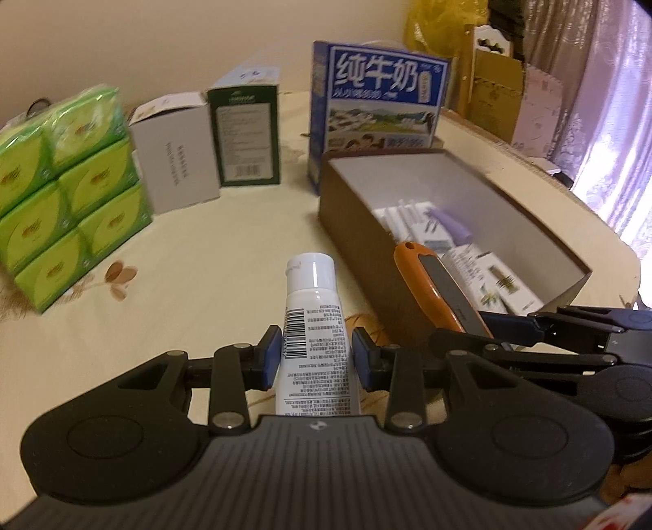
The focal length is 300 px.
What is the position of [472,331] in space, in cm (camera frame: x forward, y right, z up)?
(16.2, 9.3, -4.3)

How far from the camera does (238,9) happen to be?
2.682 feet

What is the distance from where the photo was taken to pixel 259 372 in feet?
0.331

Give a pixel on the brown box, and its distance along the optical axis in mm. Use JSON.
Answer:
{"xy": [366, 241], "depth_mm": 344}

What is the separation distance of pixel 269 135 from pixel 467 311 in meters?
0.462

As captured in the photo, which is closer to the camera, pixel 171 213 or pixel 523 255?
pixel 523 255

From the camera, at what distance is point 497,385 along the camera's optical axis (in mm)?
71

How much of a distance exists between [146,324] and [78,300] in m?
0.142

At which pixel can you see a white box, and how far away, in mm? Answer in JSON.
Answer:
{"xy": [176, 163], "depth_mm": 459}

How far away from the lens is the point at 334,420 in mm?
61

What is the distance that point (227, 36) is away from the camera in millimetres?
875

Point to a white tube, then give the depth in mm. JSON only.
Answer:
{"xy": [313, 322], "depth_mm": 145}

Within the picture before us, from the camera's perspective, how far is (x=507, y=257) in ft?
1.335

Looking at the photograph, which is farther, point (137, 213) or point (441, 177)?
point (441, 177)

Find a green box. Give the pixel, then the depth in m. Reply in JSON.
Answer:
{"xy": [247, 134], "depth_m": 0.506}

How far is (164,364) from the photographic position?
0.086 meters

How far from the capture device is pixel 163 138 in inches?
16.48

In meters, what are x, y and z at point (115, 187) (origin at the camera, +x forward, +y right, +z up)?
(0.386, -0.312, 0.110)

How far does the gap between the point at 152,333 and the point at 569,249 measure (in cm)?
54.0

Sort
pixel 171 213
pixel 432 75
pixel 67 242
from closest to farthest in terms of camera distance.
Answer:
pixel 67 242, pixel 432 75, pixel 171 213

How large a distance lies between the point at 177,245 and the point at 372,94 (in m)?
0.396

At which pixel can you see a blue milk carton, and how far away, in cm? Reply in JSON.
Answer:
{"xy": [378, 101], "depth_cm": 45.1}
